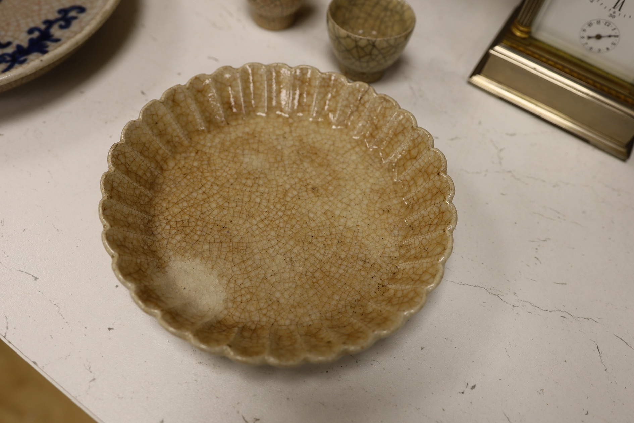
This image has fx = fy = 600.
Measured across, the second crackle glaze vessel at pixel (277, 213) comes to fifteen centimetres.
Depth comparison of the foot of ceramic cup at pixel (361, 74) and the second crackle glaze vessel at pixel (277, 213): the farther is the foot of ceramic cup.
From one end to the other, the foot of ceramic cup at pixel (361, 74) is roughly two centimetres.
